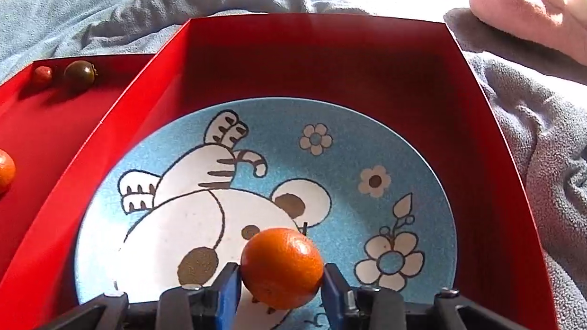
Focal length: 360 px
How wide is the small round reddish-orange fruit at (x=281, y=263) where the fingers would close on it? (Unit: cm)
3.2 cm
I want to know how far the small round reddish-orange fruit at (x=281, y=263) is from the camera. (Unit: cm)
13.0 cm
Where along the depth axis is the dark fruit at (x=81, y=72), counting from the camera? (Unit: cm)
33.9 cm
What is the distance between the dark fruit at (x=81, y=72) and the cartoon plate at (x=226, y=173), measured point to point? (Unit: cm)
24.6 cm
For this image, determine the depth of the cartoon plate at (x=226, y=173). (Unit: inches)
9.3 in
